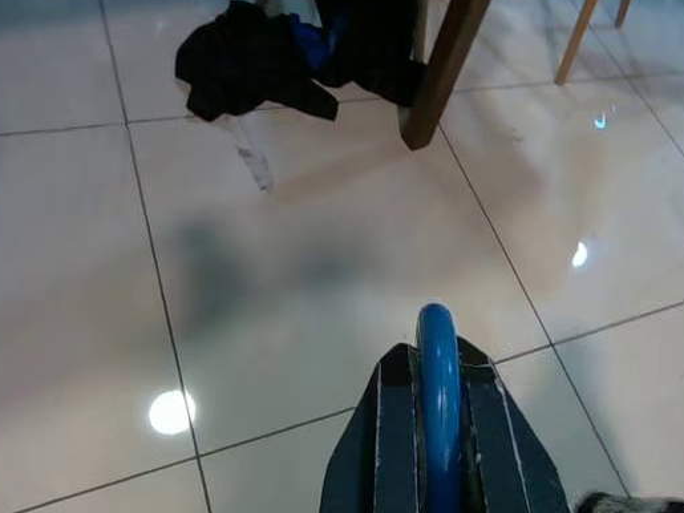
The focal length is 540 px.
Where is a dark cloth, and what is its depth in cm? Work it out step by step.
Pixel: (242, 60)
Endpoints: (175, 60), (304, 59)
Span in the image = √((304 − 175)² + (60 − 59)²) = 129 px
Physical span ≈ 23.2 cm
Depth = focal length × physical span / span in the image = 540 × 23.2 / 129 = 97.1 cm
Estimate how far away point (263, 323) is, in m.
0.810
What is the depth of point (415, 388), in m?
0.084
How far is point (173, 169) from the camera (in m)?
0.888
